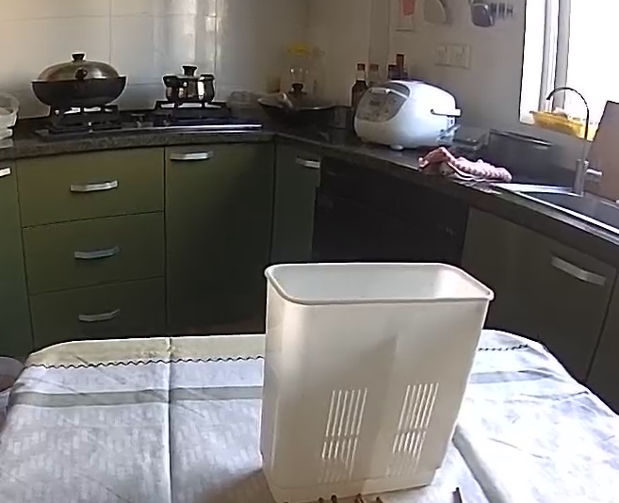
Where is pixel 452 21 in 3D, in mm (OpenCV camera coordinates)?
(538, -838, 1941)

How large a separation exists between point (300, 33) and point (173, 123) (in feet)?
3.02

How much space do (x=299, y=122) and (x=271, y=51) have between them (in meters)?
0.57

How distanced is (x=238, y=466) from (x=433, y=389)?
15.9cm

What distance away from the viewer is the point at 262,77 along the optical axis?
247.8 cm

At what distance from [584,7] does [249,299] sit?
1.60 metres

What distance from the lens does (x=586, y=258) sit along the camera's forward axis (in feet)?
3.39

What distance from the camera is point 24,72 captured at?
194.2 cm

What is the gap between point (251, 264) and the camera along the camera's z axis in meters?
2.09

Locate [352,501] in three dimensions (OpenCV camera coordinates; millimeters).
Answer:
(36, 176, 388)

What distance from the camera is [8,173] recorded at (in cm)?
154.2

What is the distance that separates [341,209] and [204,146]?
0.51 metres

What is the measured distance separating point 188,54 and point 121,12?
1.086ft

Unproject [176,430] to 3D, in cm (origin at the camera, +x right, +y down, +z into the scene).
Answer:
(-10.7, 14.6, 44.8)

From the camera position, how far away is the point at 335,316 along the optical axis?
33.2cm

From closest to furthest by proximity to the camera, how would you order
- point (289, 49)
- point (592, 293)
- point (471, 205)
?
point (592, 293) → point (471, 205) → point (289, 49)

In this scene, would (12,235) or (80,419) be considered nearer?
(80,419)

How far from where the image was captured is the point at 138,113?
6.624ft

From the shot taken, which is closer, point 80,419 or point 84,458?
point 84,458

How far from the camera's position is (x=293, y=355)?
338 mm

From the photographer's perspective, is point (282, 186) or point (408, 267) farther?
point (282, 186)

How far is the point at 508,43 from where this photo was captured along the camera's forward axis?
1769 mm

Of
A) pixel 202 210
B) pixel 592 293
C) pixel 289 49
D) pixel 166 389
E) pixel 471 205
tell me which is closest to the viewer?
pixel 166 389
